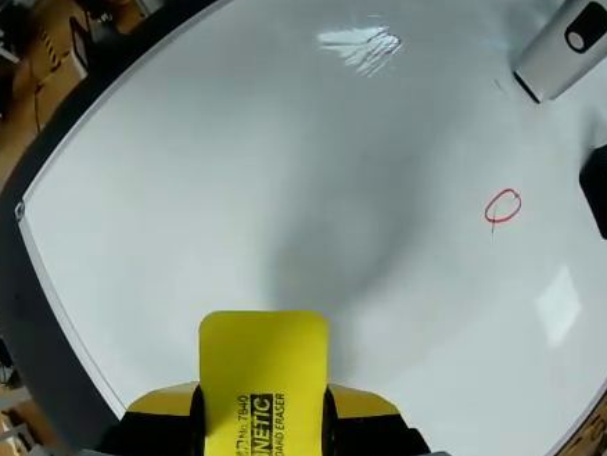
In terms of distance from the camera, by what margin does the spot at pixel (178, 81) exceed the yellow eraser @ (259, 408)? 12.4cm, approximately.
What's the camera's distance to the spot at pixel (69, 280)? 19.9cm or so.
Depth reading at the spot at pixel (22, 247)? 21.0cm or so.
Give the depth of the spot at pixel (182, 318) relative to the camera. 19.0cm from the camera.
